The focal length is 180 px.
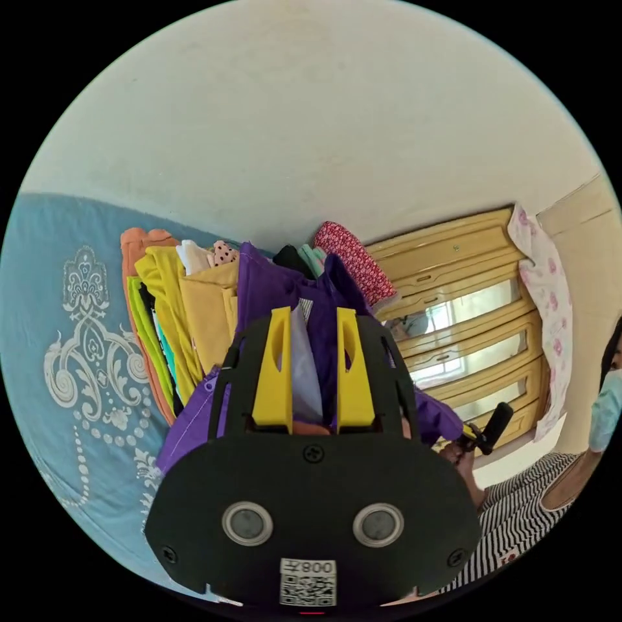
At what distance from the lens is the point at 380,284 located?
0.431m

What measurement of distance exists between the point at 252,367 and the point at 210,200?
0.381 m

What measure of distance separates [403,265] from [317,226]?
46.5 centimetres

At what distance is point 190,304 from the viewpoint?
0.143 m

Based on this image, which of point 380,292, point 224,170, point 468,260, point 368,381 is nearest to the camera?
point 368,381

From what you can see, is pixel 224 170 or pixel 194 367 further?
pixel 224 170

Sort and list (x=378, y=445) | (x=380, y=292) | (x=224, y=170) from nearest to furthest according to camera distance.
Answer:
1. (x=378, y=445)
2. (x=224, y=170)
3. (x=380, y=292)

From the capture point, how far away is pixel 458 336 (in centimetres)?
77.8

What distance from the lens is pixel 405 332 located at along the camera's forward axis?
865 mm

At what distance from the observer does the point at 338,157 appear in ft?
0.910

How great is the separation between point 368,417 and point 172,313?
0.637 feet

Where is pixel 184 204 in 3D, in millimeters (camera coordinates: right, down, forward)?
(-257, -220, 267)

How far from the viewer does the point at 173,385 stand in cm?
18.2

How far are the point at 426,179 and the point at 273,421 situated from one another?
62.3 cm

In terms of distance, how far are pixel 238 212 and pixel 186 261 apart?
0.284 metres

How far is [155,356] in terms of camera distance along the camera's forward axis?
6.83 inches

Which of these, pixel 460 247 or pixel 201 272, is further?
pixel 460 247

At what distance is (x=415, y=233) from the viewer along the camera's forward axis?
74.4 centimetres

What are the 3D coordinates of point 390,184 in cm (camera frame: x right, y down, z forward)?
(20.8, -35.0, 38.9)

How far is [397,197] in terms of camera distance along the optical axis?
45.4 cm

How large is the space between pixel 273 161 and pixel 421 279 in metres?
0.758

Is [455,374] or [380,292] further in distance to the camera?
[455,374]

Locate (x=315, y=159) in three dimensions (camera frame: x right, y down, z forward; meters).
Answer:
(0.005, -0.299, 0.273)
